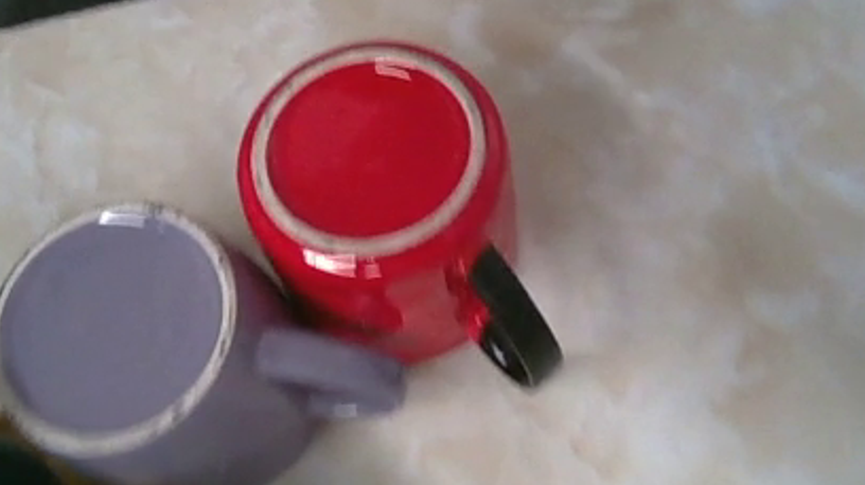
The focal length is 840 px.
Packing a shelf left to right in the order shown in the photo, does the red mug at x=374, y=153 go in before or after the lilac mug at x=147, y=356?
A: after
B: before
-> A
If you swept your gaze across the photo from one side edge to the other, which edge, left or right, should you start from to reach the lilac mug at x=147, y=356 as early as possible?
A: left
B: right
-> A
